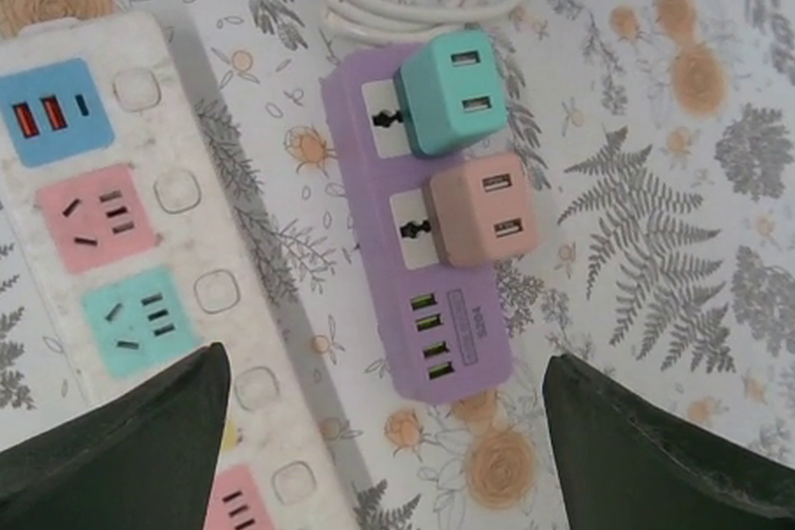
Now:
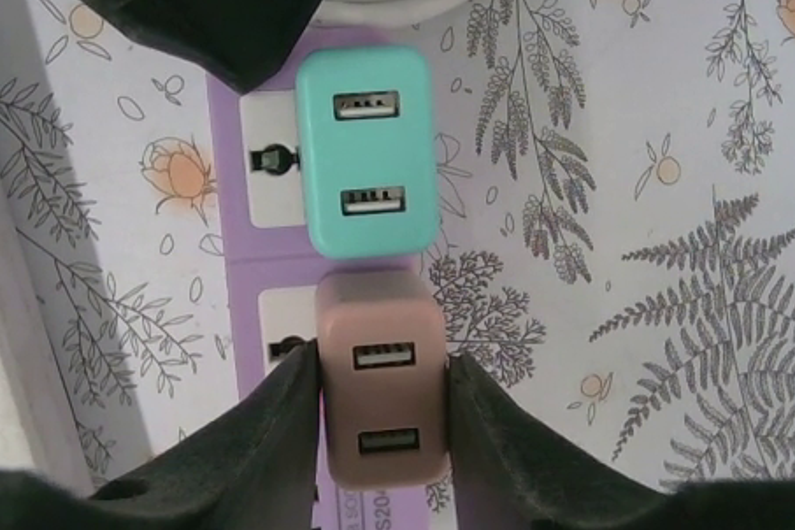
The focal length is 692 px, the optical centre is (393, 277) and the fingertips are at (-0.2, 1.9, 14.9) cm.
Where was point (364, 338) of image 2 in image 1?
[487, 173]
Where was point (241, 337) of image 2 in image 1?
[380, 229]
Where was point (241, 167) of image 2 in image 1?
[368, 125]
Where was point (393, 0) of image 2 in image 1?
[426, 29]
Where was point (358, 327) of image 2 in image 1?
[483, 169]
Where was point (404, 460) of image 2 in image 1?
[518, 238]
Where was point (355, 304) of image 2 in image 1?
[477, 159]
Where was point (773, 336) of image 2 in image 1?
[655, 209]
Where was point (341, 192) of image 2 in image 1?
[461, 101]
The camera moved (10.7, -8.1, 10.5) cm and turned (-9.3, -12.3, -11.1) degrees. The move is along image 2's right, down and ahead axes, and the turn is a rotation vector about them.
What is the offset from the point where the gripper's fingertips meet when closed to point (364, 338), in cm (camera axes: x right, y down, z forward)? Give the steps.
Same point in image 1: (487, 173)
Lens distortion: small
Corrected for the turn = (487, 173) rotated by (9.3, 12.3, 11.1) degrees = (684, 82)
Shift in x = 684 - 364 = 320 px
Pixels from centre = 684 - 393 = 291 px
Depth = (focal length × move right - pixels from centre × move ahead) / shift = (692 × 10.7 - 291 × 10.5) / 320 = (7404.4 - 3055.5) / 320 = 4348.9 / 320 = 13.6 cm
Right of the camera = (x - centre x) × depth / focal length = (364 - 393) × 13.6 / 692 = -0.6 cm
Down from the camera = (y - centre y) × depth / focal length = (338 - 277) × 13.6 / 692 = 1.2 cm
From the fingertips = (right, down, depth) - fingertips = (-0.6, 1.2, 13.6) - (-0.2, 1.9, 14.9) = (-0.4, -0.7, -1.3) cm
Between the fingers? maybe
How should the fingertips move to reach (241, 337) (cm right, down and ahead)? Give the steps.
Same point in image 1: (380, 229)
Lens distortion: small
Corrected for the turn = (380, 229) rotated by (9.3, 12.3, 11.1) degrees = (553, 125)
Shift in x = 553 - 241 = 312 px
Pixels from centre = 553 - 393 = 160 px
Depth = (focal length × move right - pixels from centre × move ahead) / shift = (692 × 10.7 - 160 × 10.5) / 312 = (7404.4 - 1680) / 312 = 5724.4 / 312 = 18.3 cm
Right of the camera = (x - centre x) × depth / focal length = (241 - 393) × 18.3 / 692 = -4.0 cm
Down from the camera = (y - centre y) × depth / focal length = (337 - 277) × 18.3 / 692 = 1.6 cm
From the fingertips = (right, down, depth) - fingertips = (-4.0, 1.6, 18.3) - (-0.2, 1.9, 14.9) = (-3.8, -0.3, 3.4) cm
Between the fingers? no
